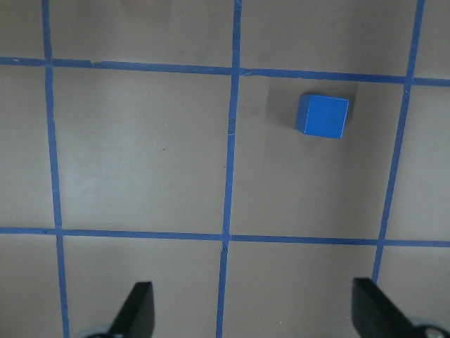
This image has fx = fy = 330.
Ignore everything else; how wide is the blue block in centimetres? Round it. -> 6
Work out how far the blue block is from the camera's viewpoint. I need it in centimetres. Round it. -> 41
